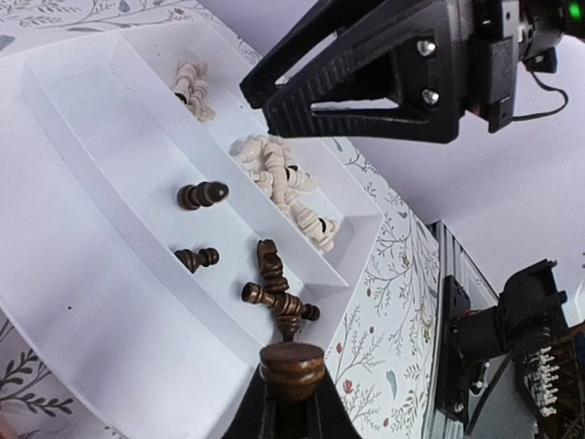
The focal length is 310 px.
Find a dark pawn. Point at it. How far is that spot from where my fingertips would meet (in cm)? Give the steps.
Where the fingertips would meet: at (290, 372), depth ≈ 9.4 cm
Dark pawn: at (206, 194), depth ≈ 17.6 cm
Forward = object depth - fingertip depth = 17.6 - 9.4 = 8.2 cm
Right of the fingertips ≈ -4.9 cm
Down from the fingertips ≈ -6.4 cm
Total distance = √(forward² + right² + down²) = √(8.2² + (-4.9)² + (-6.4)²) = 11.5 cm
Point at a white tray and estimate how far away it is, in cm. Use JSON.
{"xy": [101, 148], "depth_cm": 17.4}
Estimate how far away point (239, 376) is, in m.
0.165
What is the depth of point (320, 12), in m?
0.122
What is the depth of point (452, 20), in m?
0.084
